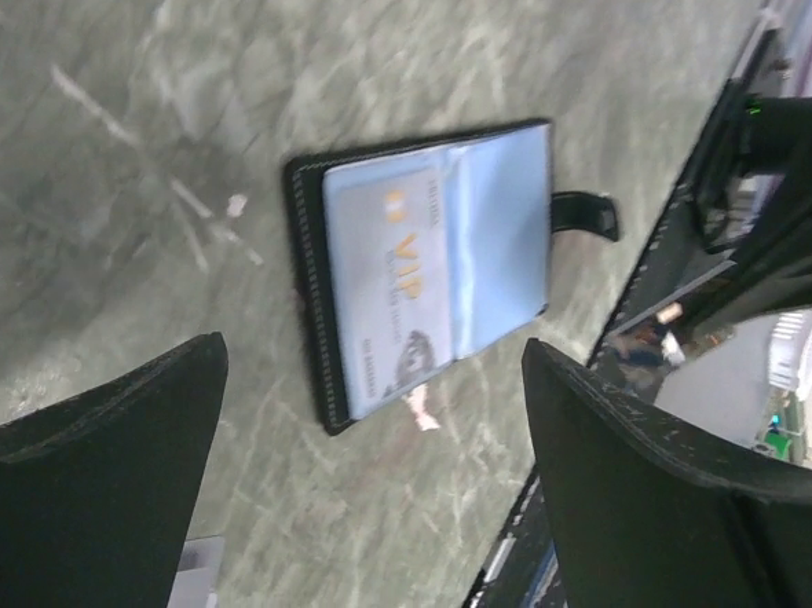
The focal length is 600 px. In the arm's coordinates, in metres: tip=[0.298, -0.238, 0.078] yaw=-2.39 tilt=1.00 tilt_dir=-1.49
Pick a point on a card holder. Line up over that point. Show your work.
Card holder: at (425, 216)
Going straight down, the gripper lands at: (239, 308)
Offset right in the image ≈ 0.078 m
Offset up in the image ≈ 0.028 m
Image right, in the arm's axes = (cos(yaw), sin(yaw)) = (cos(-2.39), sin(-2.39)) = (-0.731, -0.683)
Image up, in the arm's axes = (-sin(yaw), cos(yaw)) = (0.683, -0.731)
Move = offset right * image right + offset up * image up = 0.078 * (-0.731, -0.683) + 0.028 * (0.683, -0.731) = (-0.038, -0.074) m
Goal = tip + move = (0.298, -0.238) + (-0.038, -0.074) = (0.260, -0.312) m
Length of the move = sqrt((-0.038)^2 + (-0.074)^2) = 0.083 m
Lined up to begin with (within 0.02 m)? 0.083 >= 0.02, so no
